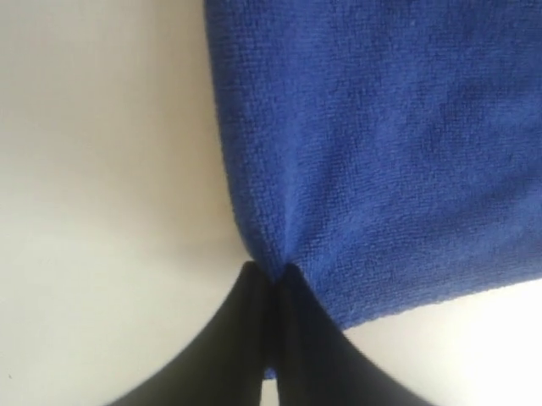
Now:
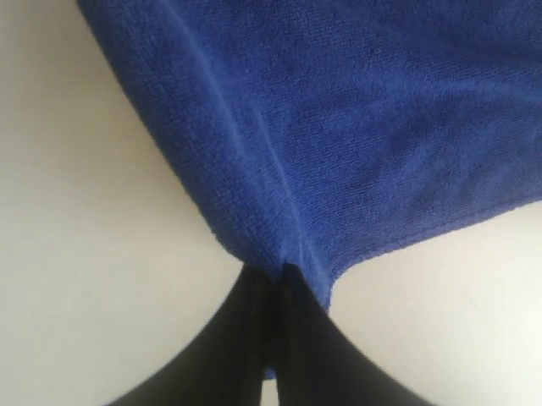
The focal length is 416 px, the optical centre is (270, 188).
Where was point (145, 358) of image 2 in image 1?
[179, 328]
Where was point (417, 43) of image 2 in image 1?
out of view
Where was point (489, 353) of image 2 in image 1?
out of view
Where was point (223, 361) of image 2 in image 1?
on the gripper
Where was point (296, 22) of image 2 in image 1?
out of view
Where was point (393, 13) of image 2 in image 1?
out of view
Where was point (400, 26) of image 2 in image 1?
out of view
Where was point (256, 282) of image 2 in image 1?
on the gripper
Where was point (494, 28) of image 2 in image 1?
out of view
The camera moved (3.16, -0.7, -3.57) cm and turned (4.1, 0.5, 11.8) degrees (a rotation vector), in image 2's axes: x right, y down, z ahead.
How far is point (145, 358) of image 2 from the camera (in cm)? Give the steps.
Same point in image 1: (179, 328)
Lens distortion: small
Without the rotation = (179, 328) rotated by (-4.1, -0.5, -11.8) degrees = (207, 379)
Disparity in x = 207 - 145 = 62 px
Pixels from centre = 207 - 270 = -63 px
Depth = (focal length · move right - pixels from centre · move ahead) / disparity = (416 · 3.16 - (-63) · (-3.57)) / 62 = (1314.56 - 224.91) / 62 = 1089.65 / 62 = 17.6 cm
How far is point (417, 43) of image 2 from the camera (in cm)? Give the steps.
Same point in image 1: out of view, so can't triangulate
Depth ≈ 16.8 cm
